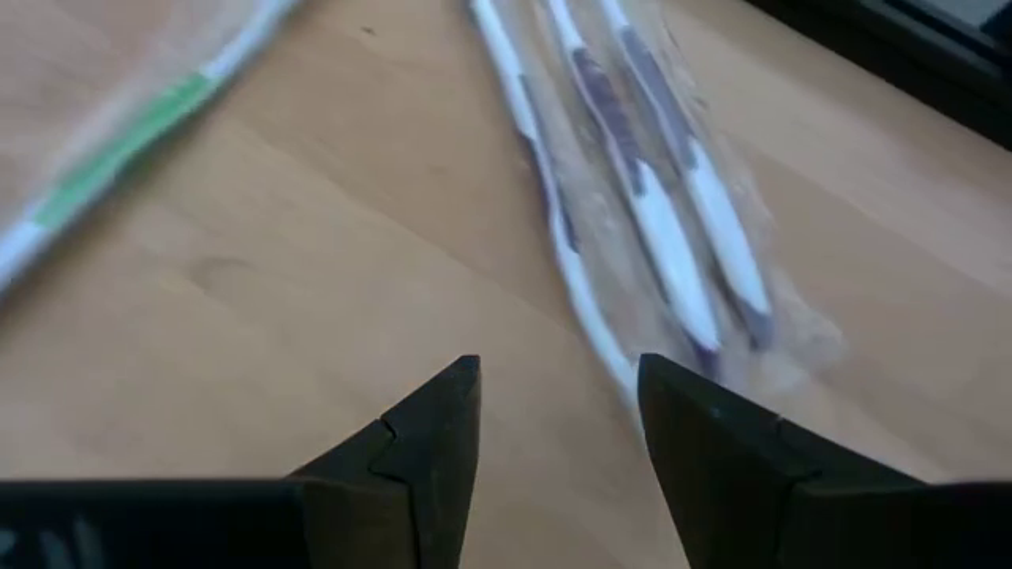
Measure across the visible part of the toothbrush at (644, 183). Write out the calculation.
Physical span ≈ 1.2 cm
Endpoints: (624, 192), (659, 177)
Span in pixels = √((659 − 624)² + (192 − 177)²) = 38 px
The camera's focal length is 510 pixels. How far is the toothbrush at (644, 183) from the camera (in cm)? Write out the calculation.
Depth = focal length × physical span / span in pixels = 510 × 1.2 / 38 = 16.1 cm
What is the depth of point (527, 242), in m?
0.157
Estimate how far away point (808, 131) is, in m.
0.185
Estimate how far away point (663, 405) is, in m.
0.091
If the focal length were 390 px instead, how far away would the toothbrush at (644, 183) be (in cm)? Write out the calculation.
Depth = focal length × physical span / span in pixels = 390 × 1.2 / 38 = 12.3 cm
